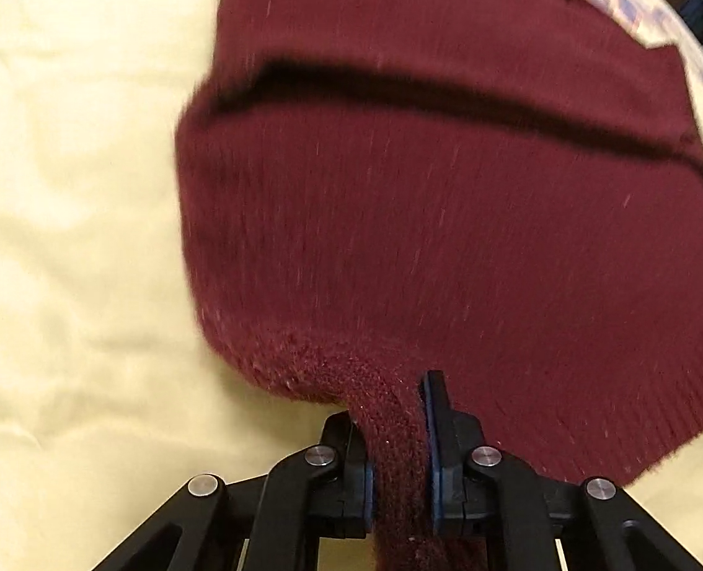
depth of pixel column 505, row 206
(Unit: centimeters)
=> That's 18.8 cm.
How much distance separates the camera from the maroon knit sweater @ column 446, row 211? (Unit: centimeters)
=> Estimated at 18.1 cm.
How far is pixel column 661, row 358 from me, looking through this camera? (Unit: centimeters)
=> About 19.6 cm from the camera.
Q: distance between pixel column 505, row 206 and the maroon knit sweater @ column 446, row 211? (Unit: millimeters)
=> Best guess: 36 mm.
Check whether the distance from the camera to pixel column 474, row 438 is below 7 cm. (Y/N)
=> N
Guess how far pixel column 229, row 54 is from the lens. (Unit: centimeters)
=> 17.1 cm.
